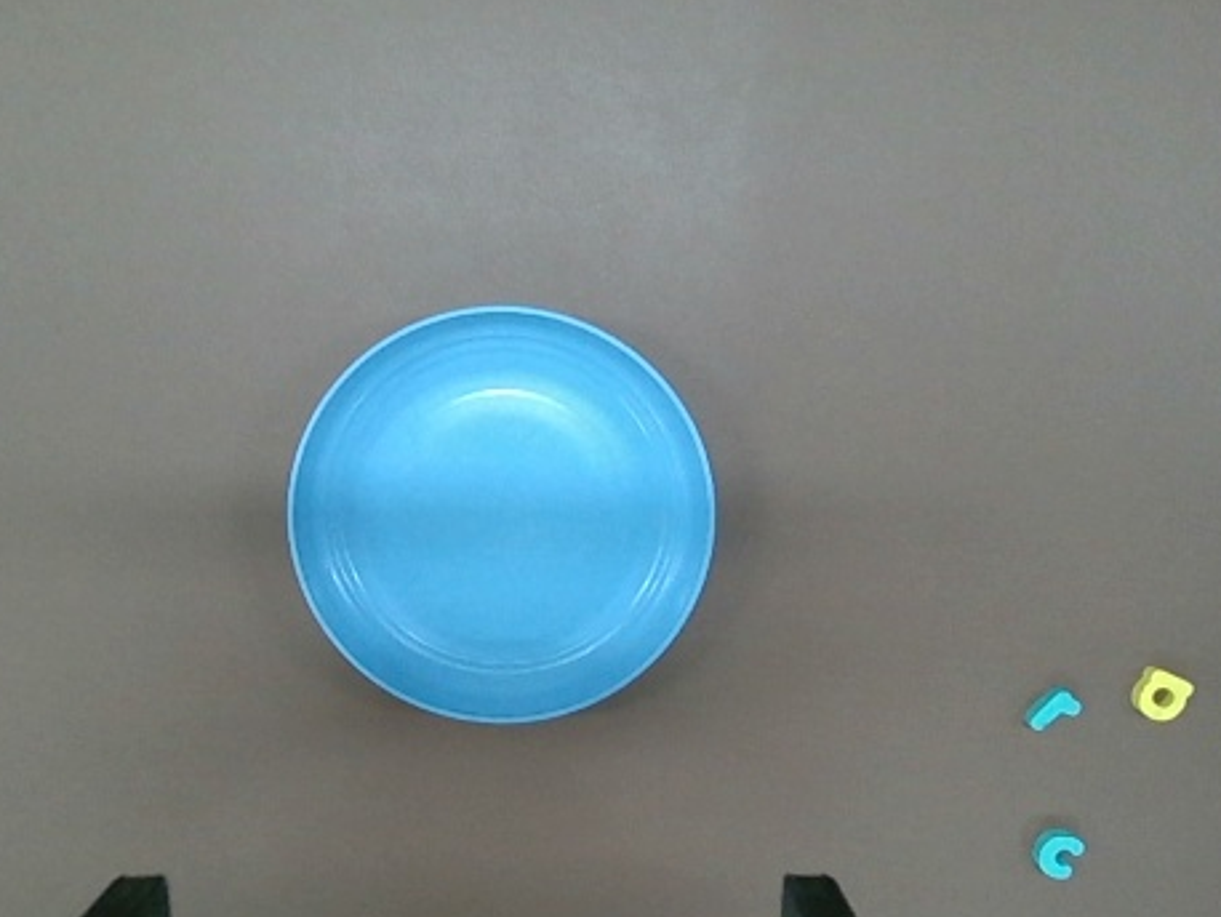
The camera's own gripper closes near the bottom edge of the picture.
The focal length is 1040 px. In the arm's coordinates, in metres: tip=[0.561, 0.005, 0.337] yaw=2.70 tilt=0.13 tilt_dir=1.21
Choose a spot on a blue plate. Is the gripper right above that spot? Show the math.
Blue plate: at (502, 489)
Where the gripper would land: (514, 483)
Gap right in the picture ≈ -0.006 m
Gap up in the picture ≈ -0.003 m
Picture right, in the arm's axes = (cos(yaw), sin(yaw)) = (cos(2.70), sin(2.70)) = (-0.904, 0.427)
Picture up, in the arm's axes = (-sin(yaw), cos(yaw)) = (-0.427, -0.904)
Move = gap right · picture right + gap up · picture up = -0.006 · (-0.904, 0.427) + (-0.003) · (-0.427, -0.904) = (0.007, 0.000) m
Target = tip + move = (0.561, 0.005) + (0.007, 0.000) = (0.568, 0.005) m
Distance to move = √(0.007² + 0.000²) = 0.007 m
Lined up (within 0.02 m)? 0.007 < 0.02, so yes
